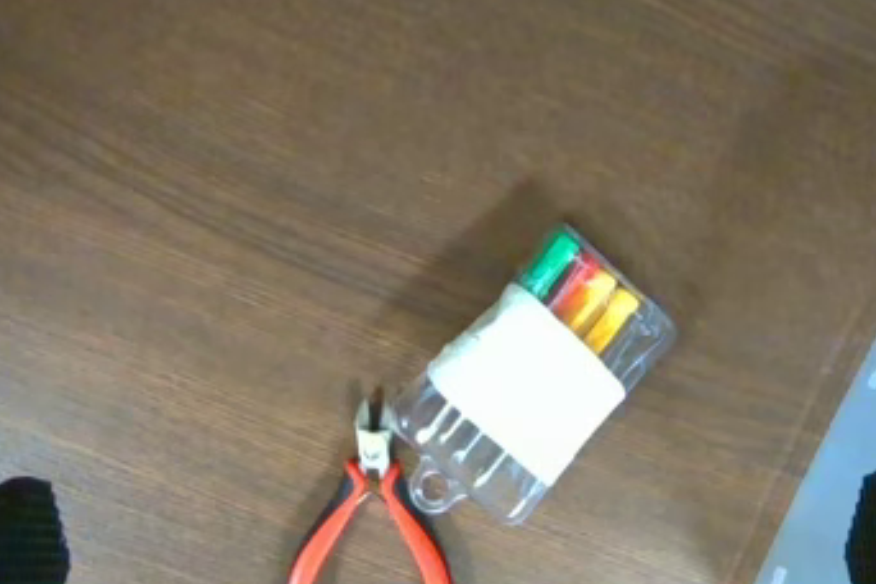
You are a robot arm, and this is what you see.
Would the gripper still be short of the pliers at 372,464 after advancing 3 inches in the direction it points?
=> Yep
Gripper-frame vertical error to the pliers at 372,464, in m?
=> 0.174 meters down
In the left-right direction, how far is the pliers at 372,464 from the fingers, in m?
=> 0.039 meters to the left
